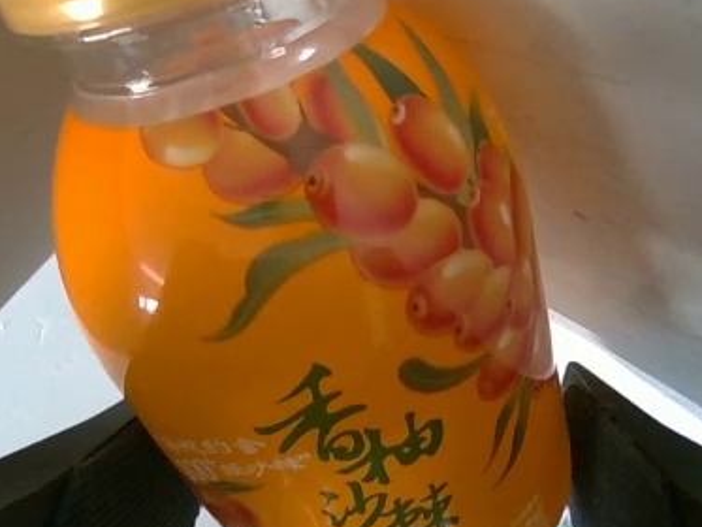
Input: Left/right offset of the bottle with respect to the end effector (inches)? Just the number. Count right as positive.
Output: -0.3
